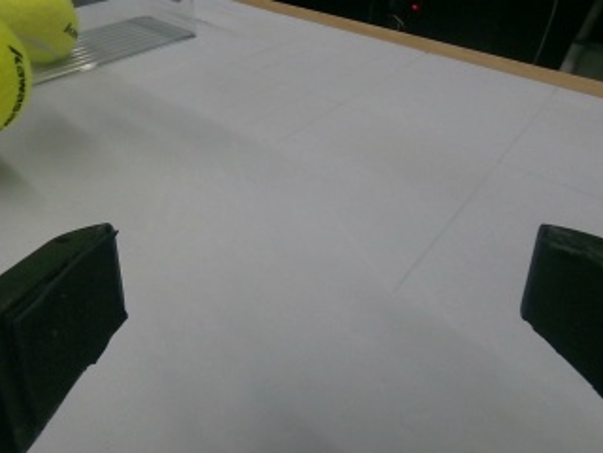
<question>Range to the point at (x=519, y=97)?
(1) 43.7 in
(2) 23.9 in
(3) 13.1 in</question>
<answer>3</answer>
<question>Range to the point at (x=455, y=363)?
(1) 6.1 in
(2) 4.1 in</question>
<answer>1</answer>
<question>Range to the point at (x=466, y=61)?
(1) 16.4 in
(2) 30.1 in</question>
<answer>1</answer>
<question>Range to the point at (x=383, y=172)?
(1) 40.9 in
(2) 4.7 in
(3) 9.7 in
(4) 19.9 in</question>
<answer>3</answer>
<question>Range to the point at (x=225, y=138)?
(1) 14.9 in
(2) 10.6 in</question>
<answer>2</answer>
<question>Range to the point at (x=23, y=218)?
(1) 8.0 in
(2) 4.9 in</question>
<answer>1</answer>
